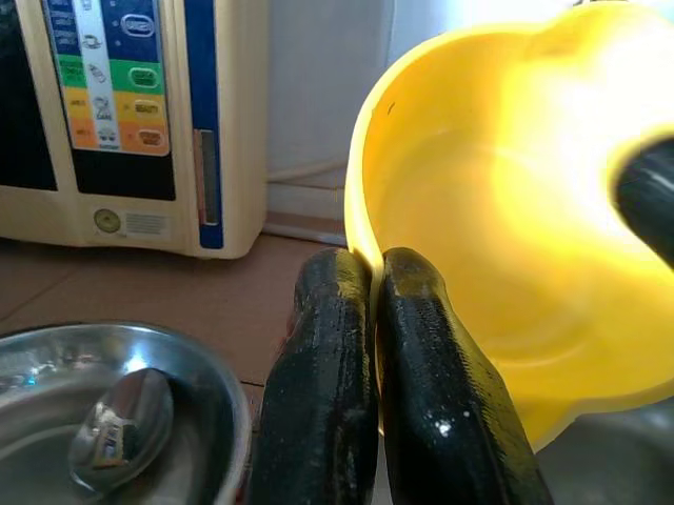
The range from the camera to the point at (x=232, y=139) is 0.292 m.
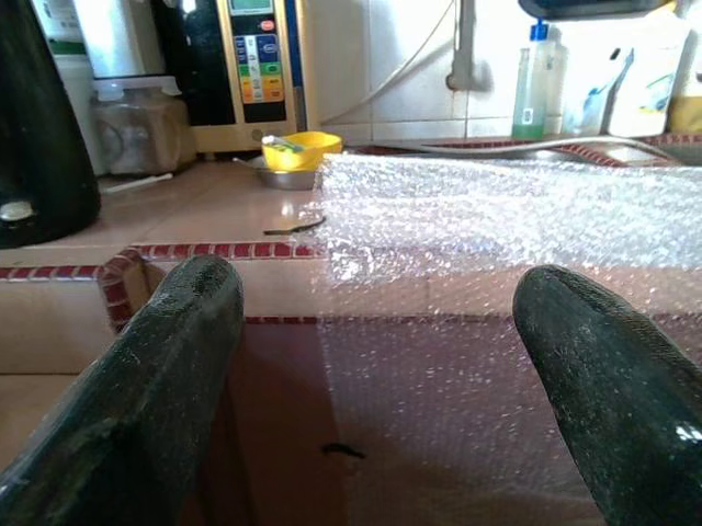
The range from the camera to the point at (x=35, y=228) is 0.450 m.
